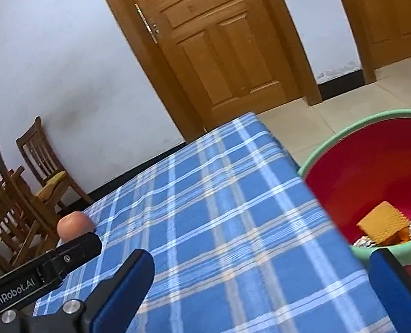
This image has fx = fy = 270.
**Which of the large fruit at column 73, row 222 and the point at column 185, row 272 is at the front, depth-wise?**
The point at column 185, row 272

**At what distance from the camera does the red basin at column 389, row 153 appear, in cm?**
35.7 centimetres

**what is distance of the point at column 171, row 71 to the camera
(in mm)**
1840 millimetres

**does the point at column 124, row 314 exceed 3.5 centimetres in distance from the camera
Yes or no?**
Yes

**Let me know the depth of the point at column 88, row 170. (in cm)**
205.5 centimetres

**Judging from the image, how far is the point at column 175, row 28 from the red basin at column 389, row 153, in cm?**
172.5 centimetres

